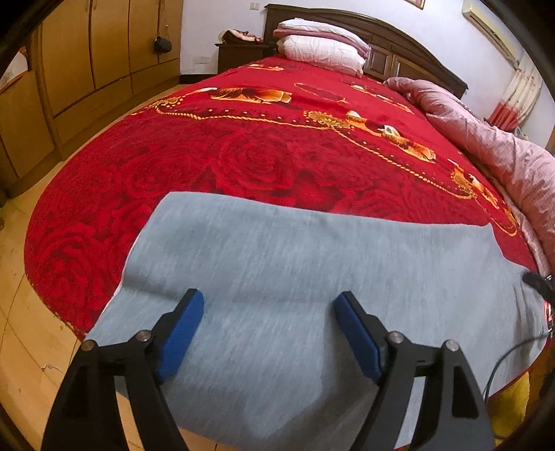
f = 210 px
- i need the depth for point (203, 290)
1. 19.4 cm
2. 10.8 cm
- 2. 10.8 cm
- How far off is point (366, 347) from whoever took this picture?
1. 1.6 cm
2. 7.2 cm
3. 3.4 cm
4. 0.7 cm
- 2. 7.2 cm
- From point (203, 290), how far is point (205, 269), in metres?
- 0.012 m
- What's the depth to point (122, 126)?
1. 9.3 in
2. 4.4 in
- 1. 9.3 in
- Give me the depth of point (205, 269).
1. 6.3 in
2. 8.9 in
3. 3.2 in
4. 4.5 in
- 4. 4.5 in
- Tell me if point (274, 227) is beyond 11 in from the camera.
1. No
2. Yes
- 1. No
